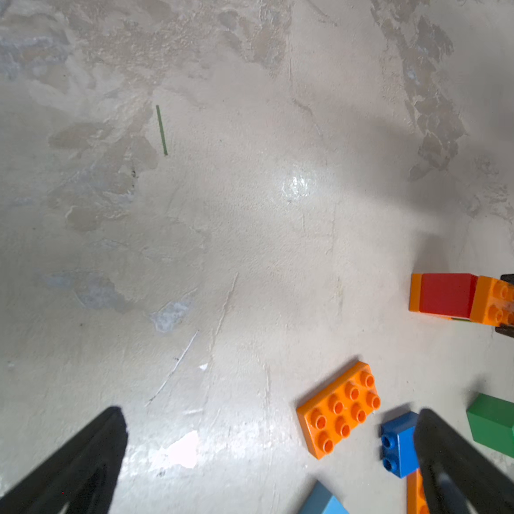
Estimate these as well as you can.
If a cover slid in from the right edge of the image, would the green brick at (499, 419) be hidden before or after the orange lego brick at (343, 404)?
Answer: before
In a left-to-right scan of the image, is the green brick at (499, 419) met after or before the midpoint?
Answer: after
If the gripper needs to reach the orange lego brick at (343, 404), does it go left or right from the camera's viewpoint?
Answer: right
